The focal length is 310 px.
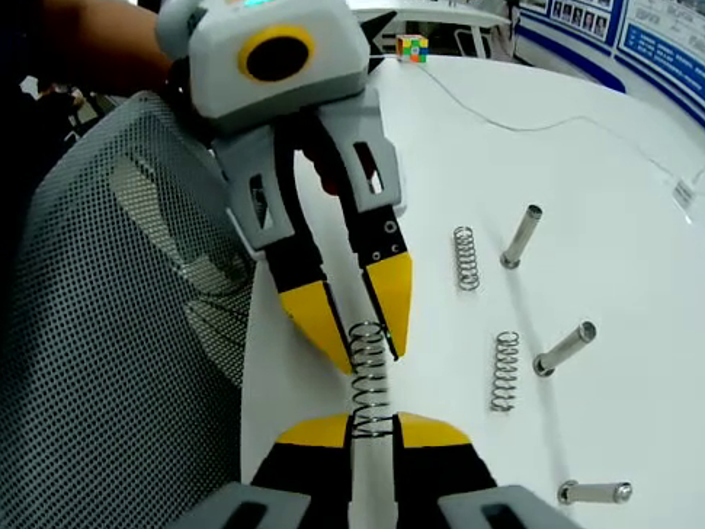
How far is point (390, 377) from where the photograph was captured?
0.181 meters

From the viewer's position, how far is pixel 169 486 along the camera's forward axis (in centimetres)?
13.2

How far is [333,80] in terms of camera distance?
0.115 metres

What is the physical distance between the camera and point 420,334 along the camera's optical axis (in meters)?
0.195

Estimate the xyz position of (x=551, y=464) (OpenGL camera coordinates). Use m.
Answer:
(0.121, -0.125, -0.130)

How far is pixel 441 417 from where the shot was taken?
0.161m

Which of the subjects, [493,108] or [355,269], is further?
[493,108]

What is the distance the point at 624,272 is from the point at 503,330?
0.156 meters

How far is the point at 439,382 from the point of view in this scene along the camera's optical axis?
175mm

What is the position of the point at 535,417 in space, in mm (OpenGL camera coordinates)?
(114, -98, -151)

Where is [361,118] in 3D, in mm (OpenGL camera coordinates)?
(3, 69, -133)

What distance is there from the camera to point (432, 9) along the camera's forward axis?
138.3cm

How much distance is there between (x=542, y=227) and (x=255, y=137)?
0.249 meters

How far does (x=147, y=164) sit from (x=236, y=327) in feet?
0.483

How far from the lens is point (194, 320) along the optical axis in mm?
200

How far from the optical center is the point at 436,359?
184 millimetres

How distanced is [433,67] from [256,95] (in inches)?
22.48

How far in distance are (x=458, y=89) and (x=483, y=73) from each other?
0.146 metres

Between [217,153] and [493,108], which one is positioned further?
[493,108]

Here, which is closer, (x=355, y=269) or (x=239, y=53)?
(x=239, y=53)

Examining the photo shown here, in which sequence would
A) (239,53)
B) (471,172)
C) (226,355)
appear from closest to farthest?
1. (239,53)
2. (226,355)
3. (471,172)

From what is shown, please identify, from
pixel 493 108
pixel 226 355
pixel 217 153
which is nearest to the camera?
pixel 217 153

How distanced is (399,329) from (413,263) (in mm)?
106
